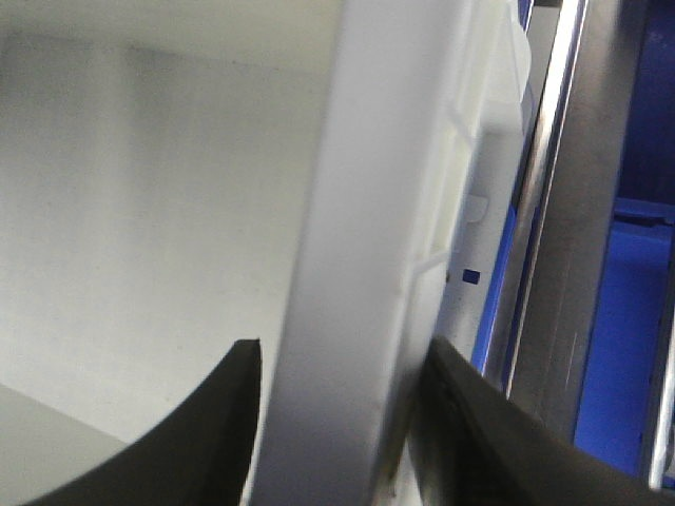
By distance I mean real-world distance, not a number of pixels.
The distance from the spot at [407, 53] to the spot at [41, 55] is 36.8 centimeters.
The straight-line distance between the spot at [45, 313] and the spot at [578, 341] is 33.4 centimeters.
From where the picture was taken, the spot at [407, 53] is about 7.4 centimeters away.
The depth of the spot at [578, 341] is 28.2 centimeters.
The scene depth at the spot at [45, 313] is 35.3 centimeters.
